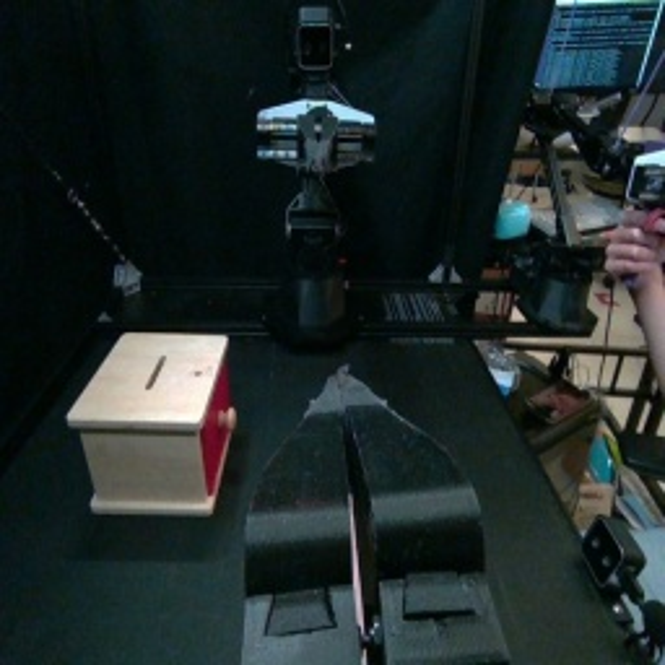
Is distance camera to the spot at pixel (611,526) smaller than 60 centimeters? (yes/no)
Yes

